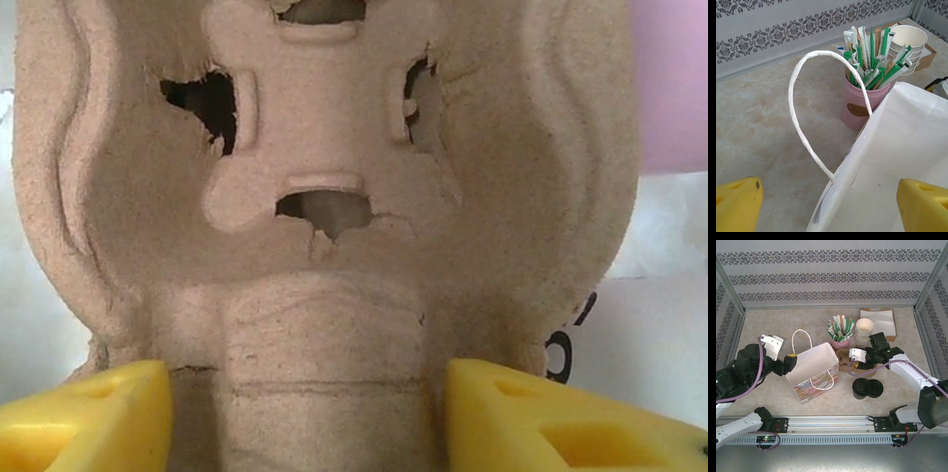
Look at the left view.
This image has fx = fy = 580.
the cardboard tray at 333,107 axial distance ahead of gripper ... 5.8 cm
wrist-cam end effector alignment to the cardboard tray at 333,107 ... Right by 0.6 cm / up by 2.8 cm
